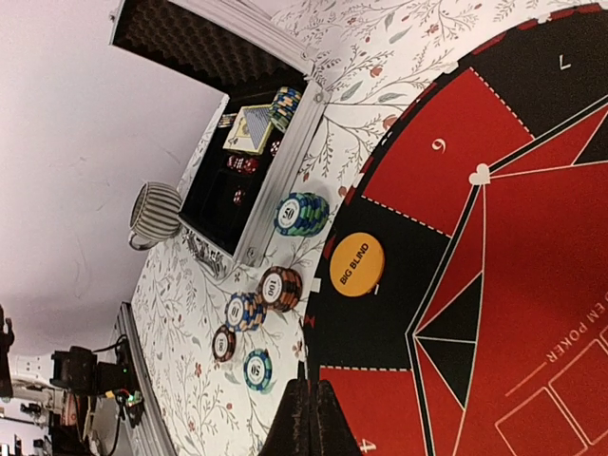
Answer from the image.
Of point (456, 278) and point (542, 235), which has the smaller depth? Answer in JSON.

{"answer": "point (542, 235)"}

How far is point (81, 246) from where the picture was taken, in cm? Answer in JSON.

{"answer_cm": 59.5}

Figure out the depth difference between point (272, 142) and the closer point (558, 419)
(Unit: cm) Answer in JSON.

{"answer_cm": 24.8}

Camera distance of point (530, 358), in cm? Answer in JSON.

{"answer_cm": 13.4}

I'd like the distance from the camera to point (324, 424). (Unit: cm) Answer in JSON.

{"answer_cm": 6.7}

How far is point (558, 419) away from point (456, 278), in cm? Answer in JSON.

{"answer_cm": 10.5}

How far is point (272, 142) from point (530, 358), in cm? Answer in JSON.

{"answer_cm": 32.1}

